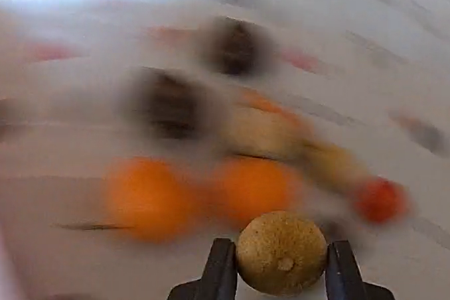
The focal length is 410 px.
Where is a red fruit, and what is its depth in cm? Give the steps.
Pixel: (379, 201)
Endpoints: (357, 211), (403, 188)
Span in the image = √((403 - 357)² + (211 - 188)²) = 51 px
Real span ≈ 3.2 cm
Distance from the camera = focal length × real span / span in the image = 410 × 3.2 / 51 = 25.7 cm
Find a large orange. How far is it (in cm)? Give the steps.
Pixel: (150, 201)
Endpoints: (147, 241), (153, 158)
Span in the image = √((153 - 147)² + (241 - 158)²) = 83 px
Real span ≈ 3.7 cm
Distance from the camera = focal length × real span / span in the image = 410 × 3.7 / 83 = 18.3 cm
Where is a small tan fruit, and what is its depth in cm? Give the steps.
Pixel: (280, 249)
Endpoints: (281, 211), (281, 295)
Span in the image = 295 - 211 = 84 px
Real span ≈ 2.5 cm
Distance from the camera = focal length × real span / span in the image = 410 × 2.5 / 84 = 12.2 cm
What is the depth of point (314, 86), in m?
0.302
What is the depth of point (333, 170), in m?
0.239
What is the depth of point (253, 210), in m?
0.194
